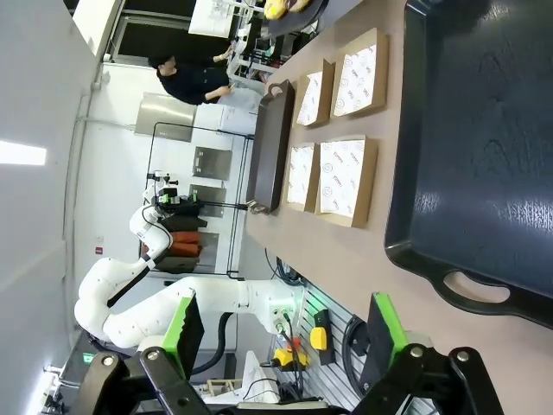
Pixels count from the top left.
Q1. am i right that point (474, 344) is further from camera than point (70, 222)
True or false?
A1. False

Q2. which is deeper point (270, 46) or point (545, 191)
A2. Point (270, 46), I'd say.

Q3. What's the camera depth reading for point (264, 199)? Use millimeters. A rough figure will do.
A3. About 969 mm from the camera.

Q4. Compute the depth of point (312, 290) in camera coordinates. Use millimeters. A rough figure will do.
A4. Roughly 930 mm from the viewpoint.

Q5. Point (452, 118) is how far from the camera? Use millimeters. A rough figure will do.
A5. Close to 321 mm.

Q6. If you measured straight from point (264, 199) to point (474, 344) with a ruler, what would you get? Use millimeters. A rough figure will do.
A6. Roughly 768 mm in a straight line.

